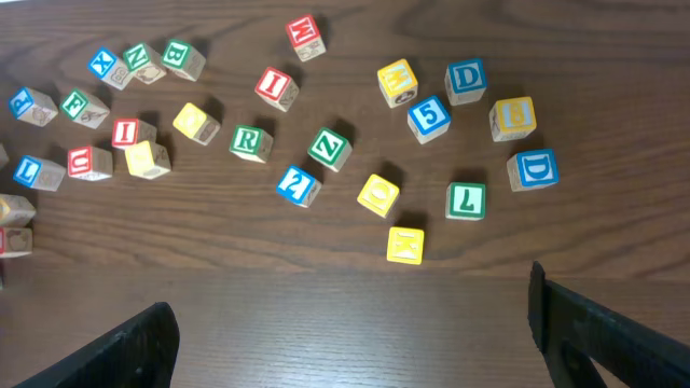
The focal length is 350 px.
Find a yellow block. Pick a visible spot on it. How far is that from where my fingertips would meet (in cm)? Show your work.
Where the fingertips would meet: at (340, 320), depth ≈ 9.5 cm
Yellow block: at (405, 238), depth ≈ 31.1 cm
Forward = object depth − fingertip depth = 31.1 − 9.5 = 21.6 cm
Right of the fingertips ≈ 5.7 cm
Down from the fingertips ≈ 0.6 cm
Distance = √(forward² + right² + down²) = √(21.6² + 5.7² + 0.6²) = 22.3 cm
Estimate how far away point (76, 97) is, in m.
0.396
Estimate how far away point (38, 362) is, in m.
0.391
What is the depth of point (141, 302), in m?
0.379
